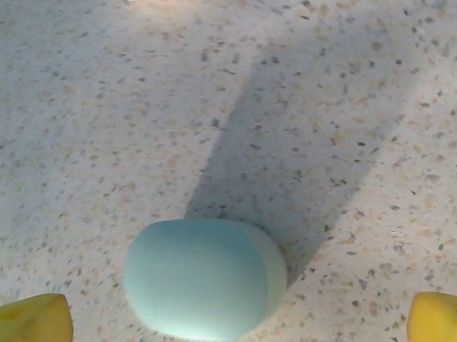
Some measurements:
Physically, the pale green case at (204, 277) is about 6cm in length.
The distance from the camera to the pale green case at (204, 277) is 13cm.
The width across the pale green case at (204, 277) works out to 4cm.
